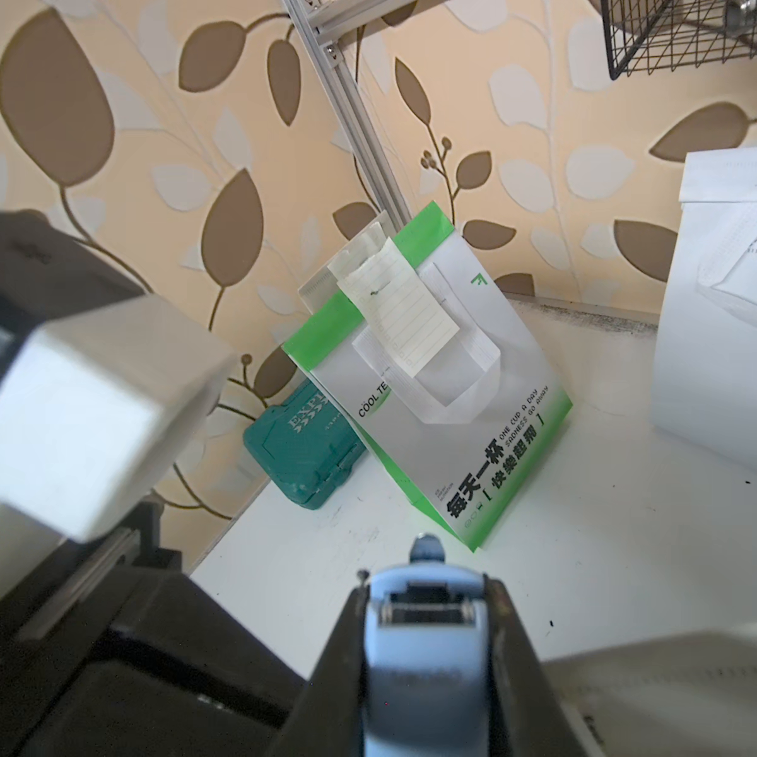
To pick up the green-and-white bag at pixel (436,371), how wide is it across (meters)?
It's about 0.199 meters across.
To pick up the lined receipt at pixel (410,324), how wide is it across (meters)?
It's about 0.065 meters across.
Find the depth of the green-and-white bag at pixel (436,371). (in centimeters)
I'd say 41.2 centimeters.
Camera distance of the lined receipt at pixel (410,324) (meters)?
It's 0.402 meters away.
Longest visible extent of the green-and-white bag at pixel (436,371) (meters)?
Best guess, 0.296 meters.
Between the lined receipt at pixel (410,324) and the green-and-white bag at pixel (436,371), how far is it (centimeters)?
I get 4.9 centimeters.
